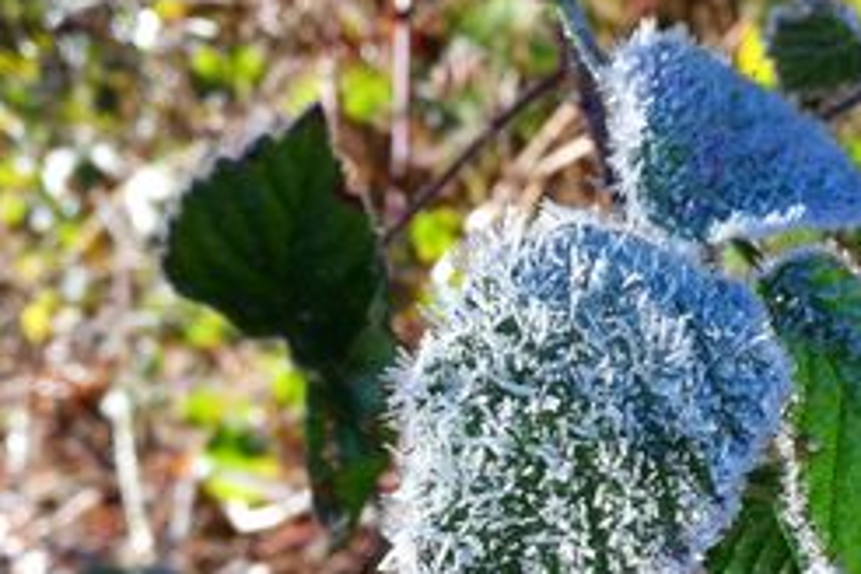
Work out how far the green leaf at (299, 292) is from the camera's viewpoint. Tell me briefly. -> The green leaf at (299, 292) is at a depth of 0.376 m.
